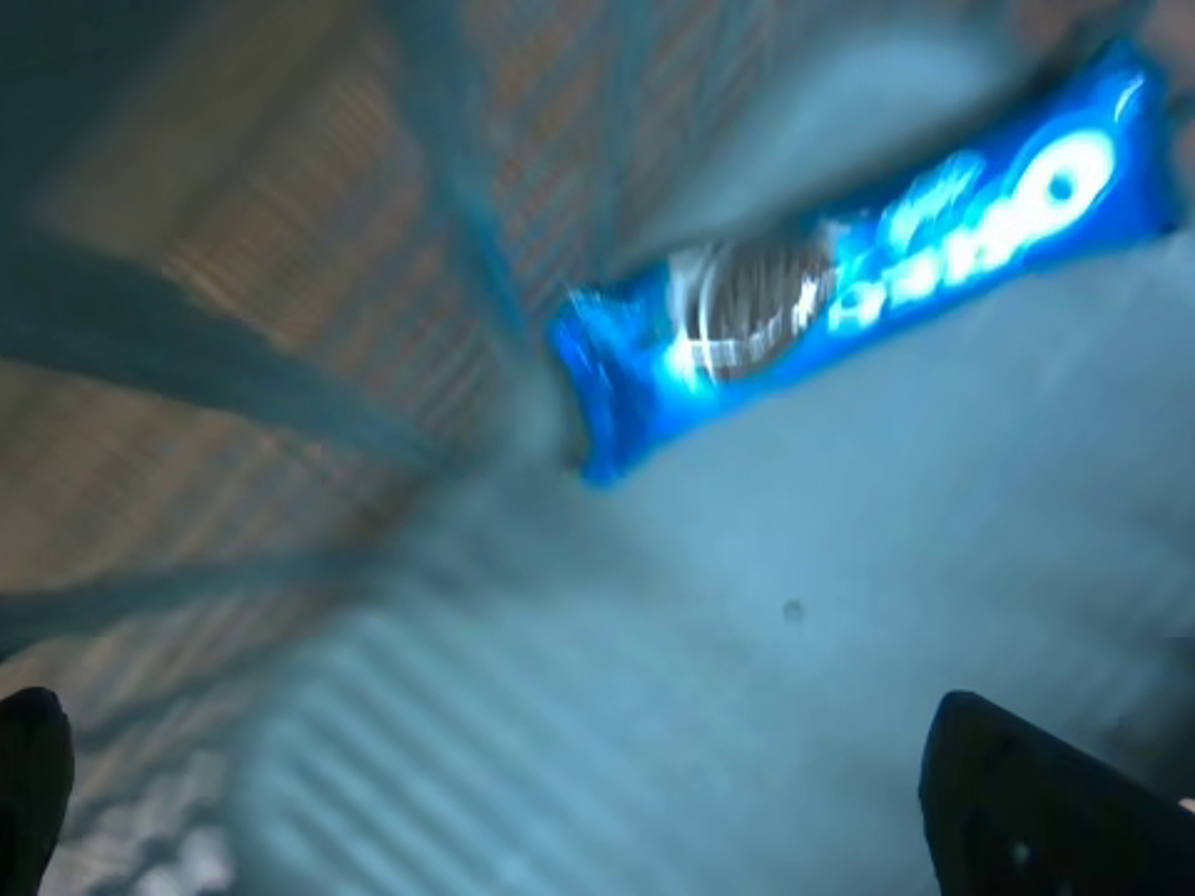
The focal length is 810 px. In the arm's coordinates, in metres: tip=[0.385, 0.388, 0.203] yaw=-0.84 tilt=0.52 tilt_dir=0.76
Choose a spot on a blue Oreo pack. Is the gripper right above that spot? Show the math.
Blue Oreo pack: pixel (683, 339)
Going straight down, the gripper lands at: (488, 585)
Error right in the image ≈ 0.055 m
Error up in the image ≈ 0.074 m
Image right, in the arm's axes = (cos(yaw), sin(yaw)) = (cos(-0.84), sin(-0.84)) = (0.667, -0.745)
Image up, in the arm's axes = (-sin(yaw), cos(yaw)) = (0.745, 0.667)
Move = error right * image right + error up * image up = 0.055 * (0.667, -0.745) + 0.074 * (0.745, 0.667) = (0.092, 0.008) m
Target = tip + move = (0.385, 0.388) + (0.092, 0.008) = (0.477, 0.396) m
Length of the move = sqrt(0.092^2 + 0.008^2) = 0.092 m
Lined up (within 0.02 m)? 0.092 >= 0.02, so no
